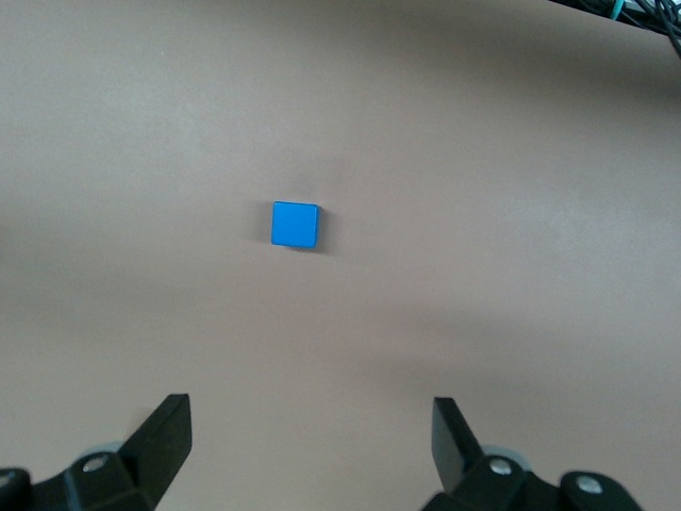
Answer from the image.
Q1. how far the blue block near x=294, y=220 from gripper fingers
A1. About 32 centimetres.

